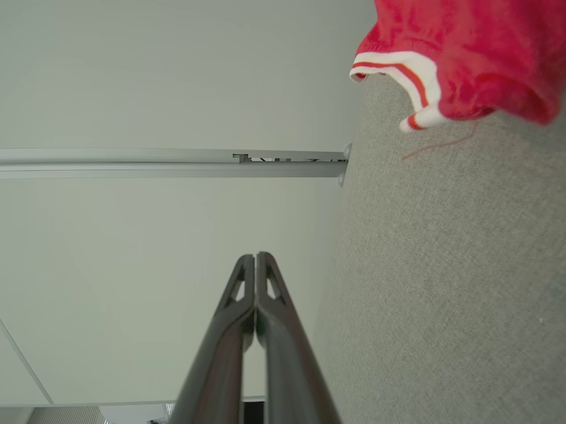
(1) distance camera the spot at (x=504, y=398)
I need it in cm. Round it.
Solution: It's about 14 centimetres away.
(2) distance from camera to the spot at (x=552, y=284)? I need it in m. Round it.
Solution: About 0.13 metres from the camera.
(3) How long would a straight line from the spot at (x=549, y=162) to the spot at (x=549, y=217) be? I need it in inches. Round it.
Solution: About 1 inch, straight-line.
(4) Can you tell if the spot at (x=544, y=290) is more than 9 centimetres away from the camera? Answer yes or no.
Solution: yes
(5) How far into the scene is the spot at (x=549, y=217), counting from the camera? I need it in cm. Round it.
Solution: 13 centimetres or so.
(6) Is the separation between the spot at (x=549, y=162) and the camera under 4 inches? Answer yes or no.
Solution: no
